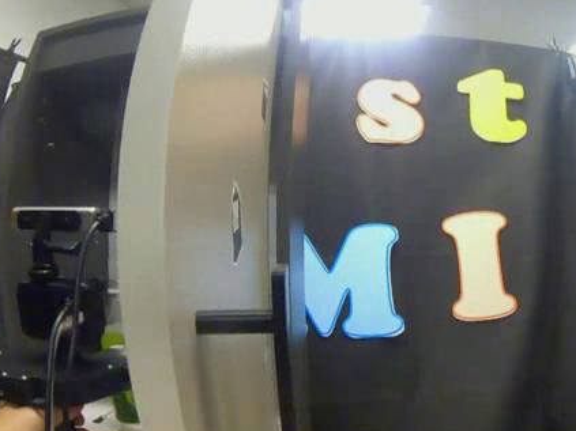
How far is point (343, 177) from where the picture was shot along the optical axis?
3.821ft

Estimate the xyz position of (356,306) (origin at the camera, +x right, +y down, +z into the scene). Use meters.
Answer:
(0.157, 0.241, 0.995)

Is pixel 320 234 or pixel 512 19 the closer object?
pixel 320 234

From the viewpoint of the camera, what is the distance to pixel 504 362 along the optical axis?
35.92 inches

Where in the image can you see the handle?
(283, 365)

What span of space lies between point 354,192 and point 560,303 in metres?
0.65

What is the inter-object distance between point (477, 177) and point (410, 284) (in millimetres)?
415

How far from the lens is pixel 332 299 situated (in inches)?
39.64

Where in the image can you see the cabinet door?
[202,241]

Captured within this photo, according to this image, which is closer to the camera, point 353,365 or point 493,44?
point 353,365

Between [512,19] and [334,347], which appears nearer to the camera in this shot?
[334,347]

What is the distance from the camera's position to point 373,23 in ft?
4.94

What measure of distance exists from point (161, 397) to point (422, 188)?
43.29 inches

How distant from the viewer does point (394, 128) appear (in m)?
1.23

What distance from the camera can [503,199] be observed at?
1.11 metres

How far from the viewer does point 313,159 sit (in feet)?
3.92

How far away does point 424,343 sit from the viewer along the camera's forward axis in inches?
37.29

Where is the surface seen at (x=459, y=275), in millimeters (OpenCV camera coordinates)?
(422, 163, 1013)

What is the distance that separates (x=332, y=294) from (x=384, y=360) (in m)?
0.22
